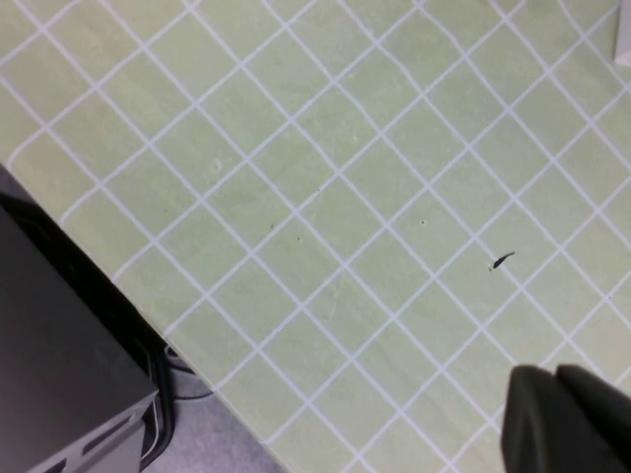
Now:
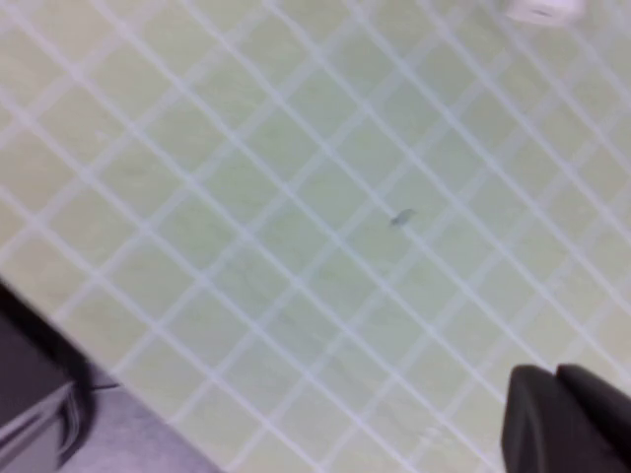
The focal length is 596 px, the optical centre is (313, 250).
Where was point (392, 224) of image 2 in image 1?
[494, 266]
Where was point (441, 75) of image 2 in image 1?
[549, 119]
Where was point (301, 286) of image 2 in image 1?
[396, 320]
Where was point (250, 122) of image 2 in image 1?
[357, 159]
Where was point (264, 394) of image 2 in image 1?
[354, 424]
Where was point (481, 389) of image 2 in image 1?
hidden
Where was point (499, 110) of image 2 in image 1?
[608, 157]
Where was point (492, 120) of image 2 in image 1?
[601, 166]
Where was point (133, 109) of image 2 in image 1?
[250, 144]
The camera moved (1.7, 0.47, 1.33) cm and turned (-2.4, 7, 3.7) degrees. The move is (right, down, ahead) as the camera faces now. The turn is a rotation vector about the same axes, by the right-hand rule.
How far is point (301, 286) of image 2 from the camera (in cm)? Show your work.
Same point in image 1: (396, 320)
Lens distortion: small
Without the rotation = (396, 320) rotated by (2.4, -7, -3.7) degrees = (326, 291)
Parallax in x = 326 - 301 = 25 px
Pixels from centre = 326 - 313 = 13 px
Depth = (focal length * move right - pixels from centre * move ahead) / parallax = (596 * 1.7 - 13 * 1.33) / 25 = (1013.2 - 17.29) / 25 = 995.91 / 25 = 39.8 cm
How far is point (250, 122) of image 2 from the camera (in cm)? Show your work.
Same point in image 1: (357, 159)
Lens distortion: small
Without the rotation = (357, 159) rotated by (2.4, -7, -3.7) degrees = (277, 133)
Parallax in x = 277 - 250 = 27 px
Pixels from centre = 277 - 313 = -36 px
Depth = (focal length * move right - pixels from centre * move ahead) / parallax = (596 * 1.7 - (-36) * 1.33) / 27 = (1013.2 - (-47.88)) / 27 = 1061.08 / 27 = 39.3 cm
